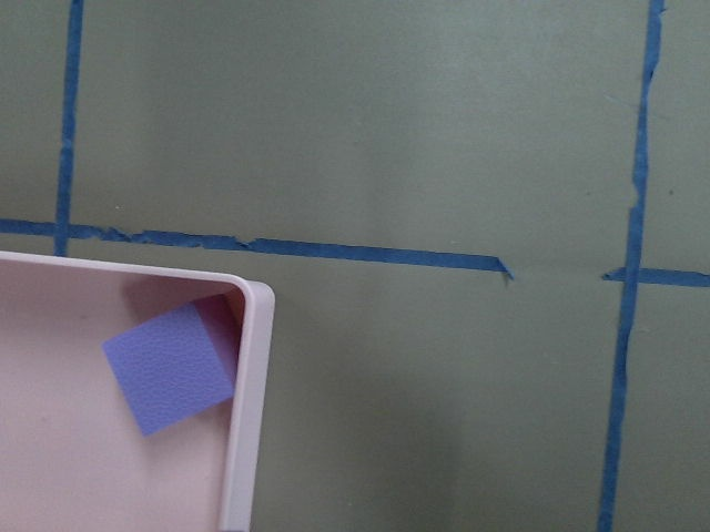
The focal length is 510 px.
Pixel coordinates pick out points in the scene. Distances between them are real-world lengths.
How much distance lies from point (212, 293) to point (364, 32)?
209 mm

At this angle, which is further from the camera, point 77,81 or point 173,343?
point 77,81

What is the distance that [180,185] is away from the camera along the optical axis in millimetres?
361

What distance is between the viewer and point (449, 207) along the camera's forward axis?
35.3cm

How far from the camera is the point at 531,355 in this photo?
0.352 m

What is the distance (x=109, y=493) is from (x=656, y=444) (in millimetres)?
382

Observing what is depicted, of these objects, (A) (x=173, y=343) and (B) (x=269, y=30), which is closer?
(A) (x=173, y=343)

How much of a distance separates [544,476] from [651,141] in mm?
240

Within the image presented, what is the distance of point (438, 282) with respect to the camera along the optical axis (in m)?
0.354

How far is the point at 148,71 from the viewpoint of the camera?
36.1 cm

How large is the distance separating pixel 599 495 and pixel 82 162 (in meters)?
0.429

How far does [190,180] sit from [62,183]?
92 mm

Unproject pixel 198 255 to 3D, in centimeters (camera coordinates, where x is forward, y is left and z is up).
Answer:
(36.1, 11.1, 0.6)

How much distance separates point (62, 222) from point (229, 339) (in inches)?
6.04

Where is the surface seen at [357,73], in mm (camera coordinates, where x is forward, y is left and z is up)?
(355, -1, 132)

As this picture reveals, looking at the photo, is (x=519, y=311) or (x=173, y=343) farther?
(x=519, y=311)

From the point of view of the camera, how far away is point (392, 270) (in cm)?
35.6

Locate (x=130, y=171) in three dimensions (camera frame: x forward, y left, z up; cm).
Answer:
(36.2, 15.9, 6.6)

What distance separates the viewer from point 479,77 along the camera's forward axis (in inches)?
13.84

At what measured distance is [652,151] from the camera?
1.140 feet

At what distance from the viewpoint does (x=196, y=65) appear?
35.9 centimetres
